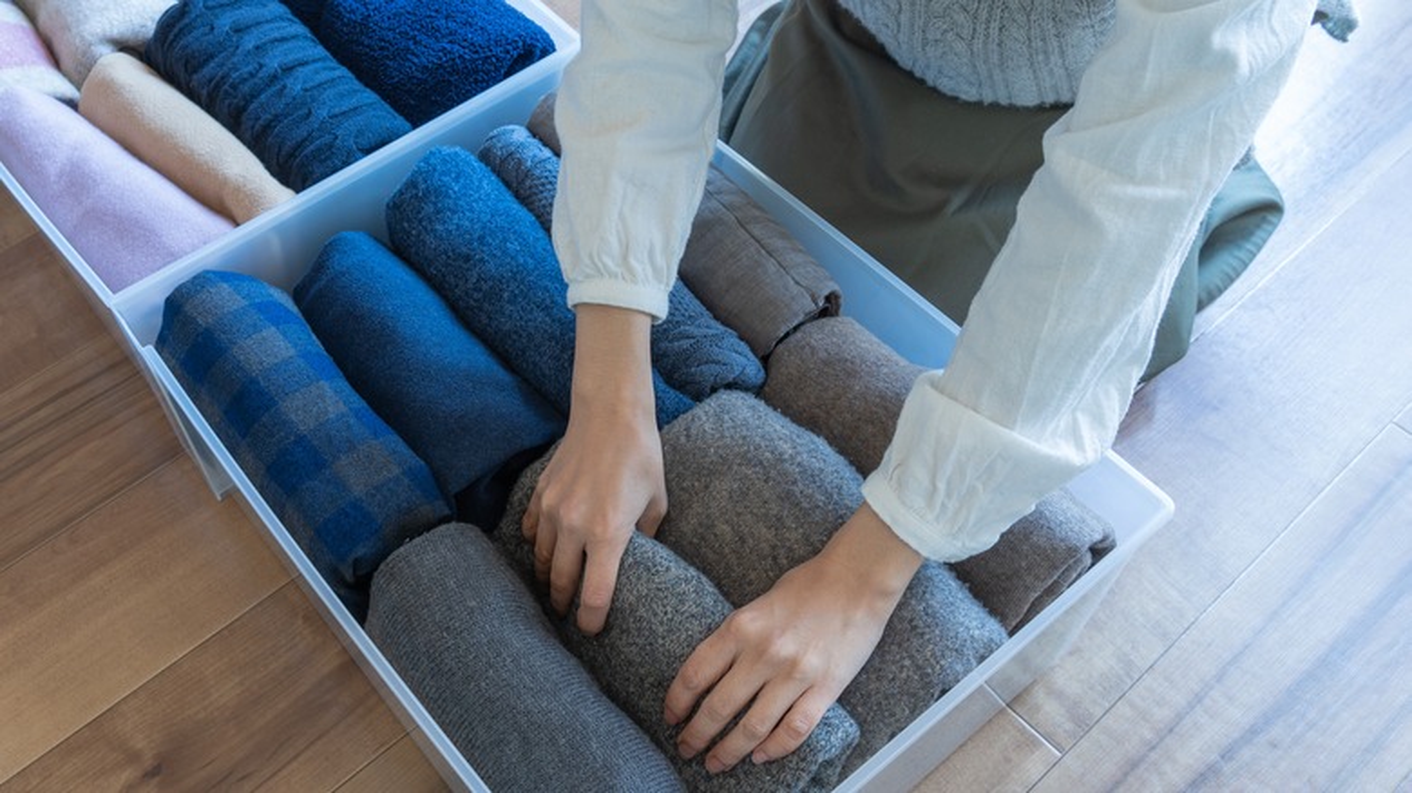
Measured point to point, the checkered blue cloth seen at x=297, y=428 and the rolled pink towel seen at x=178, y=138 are 0.3 m apart.
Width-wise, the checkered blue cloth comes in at 0.1 m.
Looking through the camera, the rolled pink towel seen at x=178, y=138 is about 1.7 m away.
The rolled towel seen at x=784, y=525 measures 0.1 m across.
